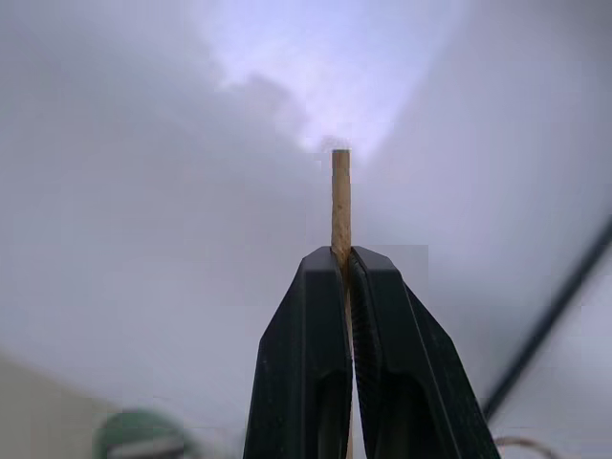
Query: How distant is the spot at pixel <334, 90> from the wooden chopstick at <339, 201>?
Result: Straight line: 459mm.
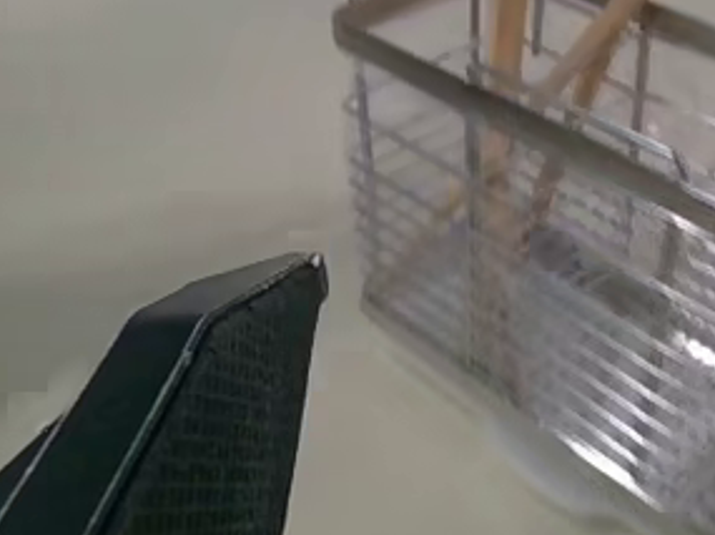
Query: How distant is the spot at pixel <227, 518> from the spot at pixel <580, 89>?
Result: Straight line: 272mm.
